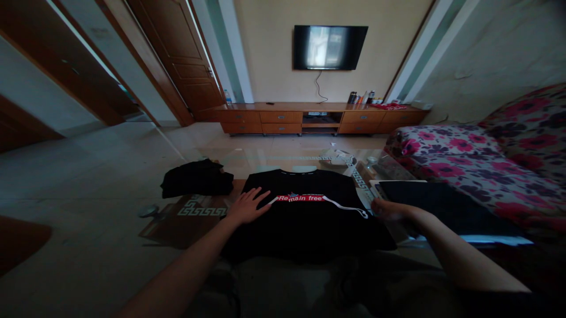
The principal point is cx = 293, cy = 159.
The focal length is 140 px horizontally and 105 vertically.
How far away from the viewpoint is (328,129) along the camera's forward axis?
1684 mm

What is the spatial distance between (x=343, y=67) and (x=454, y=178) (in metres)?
6.865

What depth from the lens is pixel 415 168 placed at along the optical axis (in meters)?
0.799

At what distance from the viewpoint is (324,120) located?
170.7 centimetres

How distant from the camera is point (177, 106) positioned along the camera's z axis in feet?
5.508

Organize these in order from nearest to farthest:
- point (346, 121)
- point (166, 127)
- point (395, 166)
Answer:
point (395, 166)
point (346, 121)
point (166, 127)

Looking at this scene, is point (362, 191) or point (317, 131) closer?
point (362, 191)

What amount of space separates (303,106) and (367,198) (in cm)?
163.8

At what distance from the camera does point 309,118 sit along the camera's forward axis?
1746 millimetres

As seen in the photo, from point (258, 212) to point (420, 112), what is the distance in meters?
1.983

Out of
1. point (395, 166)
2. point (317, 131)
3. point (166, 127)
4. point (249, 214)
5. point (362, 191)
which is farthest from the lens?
point (166, 127)

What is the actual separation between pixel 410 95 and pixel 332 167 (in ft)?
5.091

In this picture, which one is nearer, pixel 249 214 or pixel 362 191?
pixel 249 214

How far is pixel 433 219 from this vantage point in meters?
0.296

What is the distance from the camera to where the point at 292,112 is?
1.459 meters

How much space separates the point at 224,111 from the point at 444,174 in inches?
75.12

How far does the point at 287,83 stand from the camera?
1534 mm

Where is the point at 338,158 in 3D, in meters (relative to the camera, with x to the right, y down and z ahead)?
(0.319, -0.008, 0.976)

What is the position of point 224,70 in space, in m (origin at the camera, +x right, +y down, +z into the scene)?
(-0.697, -1.189, 1.370)

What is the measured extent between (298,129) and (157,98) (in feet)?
5.581

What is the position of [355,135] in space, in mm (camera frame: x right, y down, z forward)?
(776, -403, 1739)

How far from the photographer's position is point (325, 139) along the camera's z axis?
5.401 ft

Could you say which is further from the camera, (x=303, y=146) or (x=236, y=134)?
(x=236, y=134)
